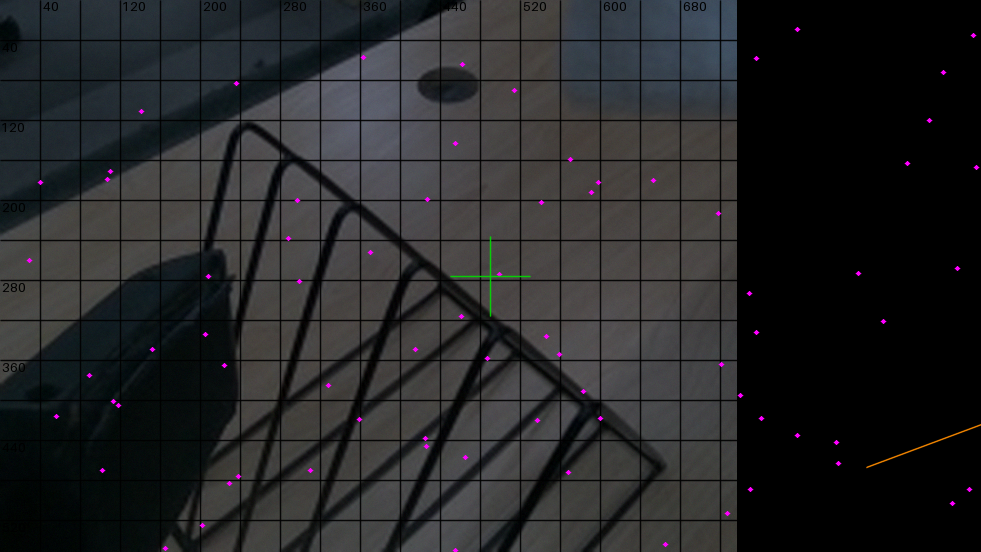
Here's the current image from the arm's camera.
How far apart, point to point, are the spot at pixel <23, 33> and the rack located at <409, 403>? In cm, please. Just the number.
176.3
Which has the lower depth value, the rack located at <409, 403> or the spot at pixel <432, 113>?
rack located at <409, 403>
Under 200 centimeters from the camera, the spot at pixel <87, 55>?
Yep.
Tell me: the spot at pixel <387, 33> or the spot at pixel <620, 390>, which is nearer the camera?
spot at pixel <620, 390>
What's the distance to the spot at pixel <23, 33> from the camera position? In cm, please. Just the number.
176.2
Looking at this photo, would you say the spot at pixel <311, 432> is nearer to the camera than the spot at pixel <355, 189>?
Yep.
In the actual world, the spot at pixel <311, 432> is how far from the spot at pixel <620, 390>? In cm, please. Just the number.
16.4
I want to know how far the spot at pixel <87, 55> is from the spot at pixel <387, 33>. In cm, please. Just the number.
70.5
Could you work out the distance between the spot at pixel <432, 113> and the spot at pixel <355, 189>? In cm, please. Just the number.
9.8
